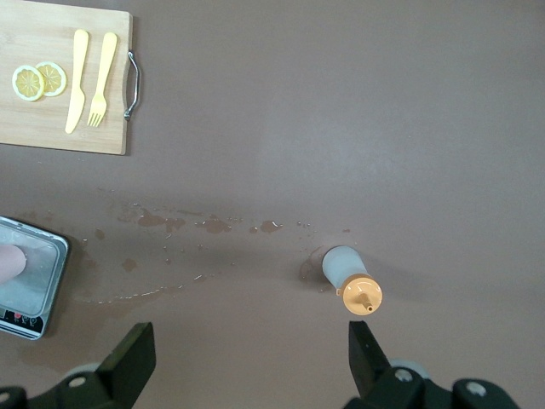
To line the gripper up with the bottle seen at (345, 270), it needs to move 11.8 cm right.
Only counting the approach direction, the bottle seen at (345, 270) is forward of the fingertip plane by 31.3 cm.
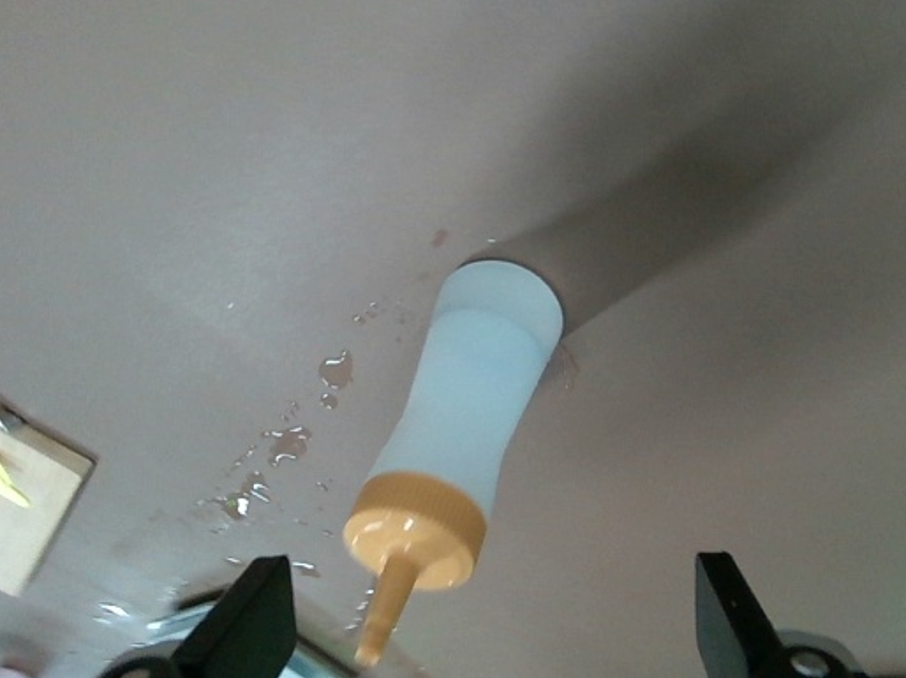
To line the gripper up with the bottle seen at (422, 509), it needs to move 3.2 cm left.
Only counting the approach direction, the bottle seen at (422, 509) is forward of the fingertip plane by 8.5 cm.
